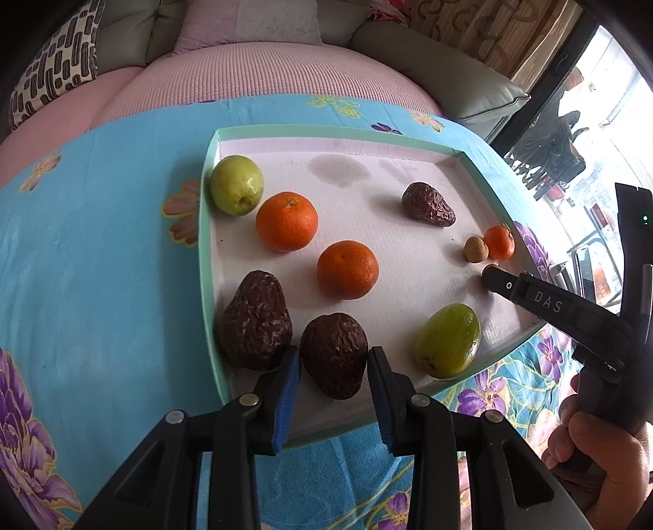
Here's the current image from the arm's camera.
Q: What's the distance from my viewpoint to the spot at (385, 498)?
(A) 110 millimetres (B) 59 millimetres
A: A
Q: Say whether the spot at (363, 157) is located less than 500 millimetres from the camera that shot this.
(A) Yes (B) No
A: A
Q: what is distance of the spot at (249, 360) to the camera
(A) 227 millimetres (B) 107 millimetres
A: B
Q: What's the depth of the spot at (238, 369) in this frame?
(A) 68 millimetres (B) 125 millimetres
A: B
